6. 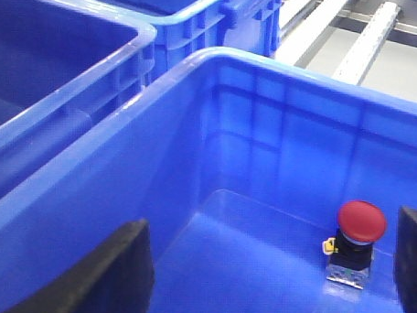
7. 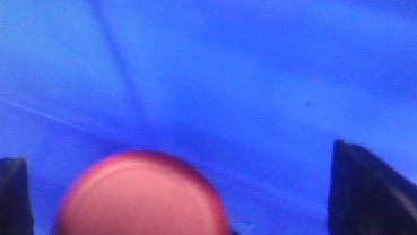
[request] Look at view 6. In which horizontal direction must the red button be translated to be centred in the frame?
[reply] left
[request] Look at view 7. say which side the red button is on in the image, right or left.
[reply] left
